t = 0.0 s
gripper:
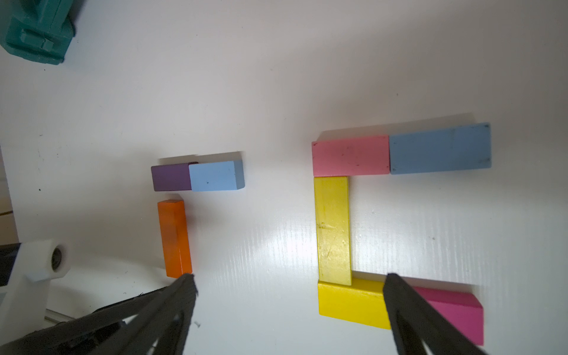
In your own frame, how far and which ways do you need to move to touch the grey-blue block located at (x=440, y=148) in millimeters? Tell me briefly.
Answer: 108mm right, 41mm up and 72mm forward.
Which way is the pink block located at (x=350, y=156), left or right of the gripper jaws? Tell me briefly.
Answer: Confirmed: right.
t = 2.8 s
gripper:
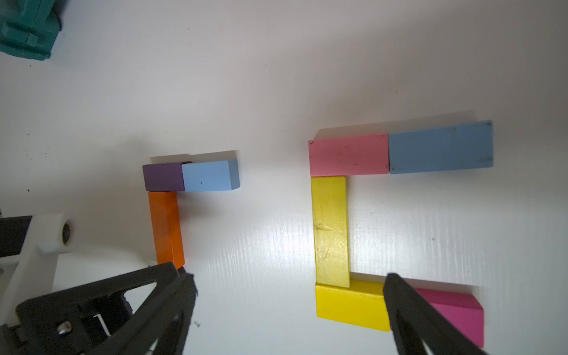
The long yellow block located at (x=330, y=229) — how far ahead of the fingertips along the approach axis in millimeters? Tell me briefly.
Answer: 69mm from the fingertips.
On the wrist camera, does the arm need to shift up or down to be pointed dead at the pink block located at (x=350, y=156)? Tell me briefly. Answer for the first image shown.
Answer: Up in the wrist-cam view.
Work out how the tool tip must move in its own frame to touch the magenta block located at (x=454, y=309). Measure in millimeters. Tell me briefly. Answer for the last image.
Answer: 124mm right, 60mm down and 28mm forward from the fingertips.
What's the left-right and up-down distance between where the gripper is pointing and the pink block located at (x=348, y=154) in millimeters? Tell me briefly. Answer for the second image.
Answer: 48mm right and 32mm up in the gripper's own frame.
